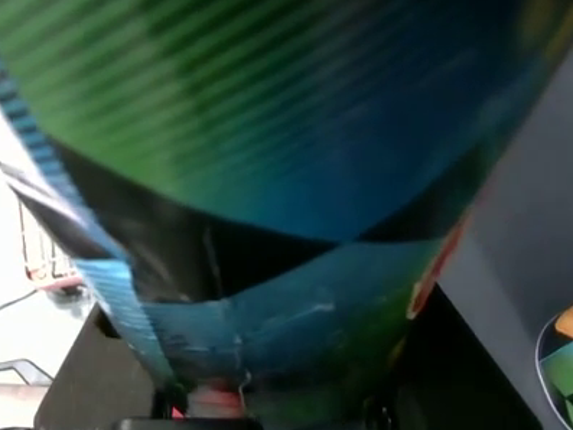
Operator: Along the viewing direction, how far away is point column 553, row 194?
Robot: 27.3 centimeters
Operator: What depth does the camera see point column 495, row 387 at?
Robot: 8.2 centimeters
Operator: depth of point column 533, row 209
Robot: 26.6 centimeters
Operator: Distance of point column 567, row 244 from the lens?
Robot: 25.4 centimeters
